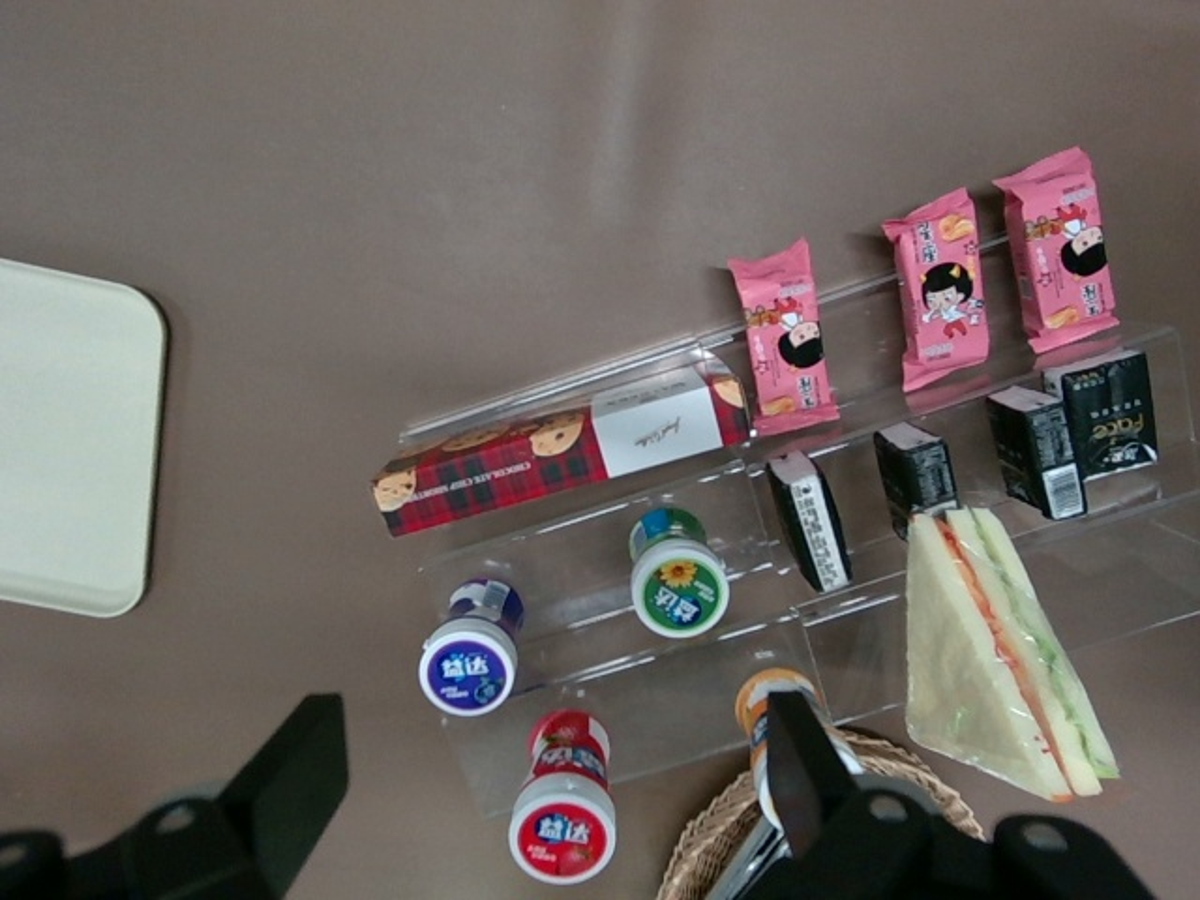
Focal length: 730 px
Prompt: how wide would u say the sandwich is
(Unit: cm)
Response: 9.2

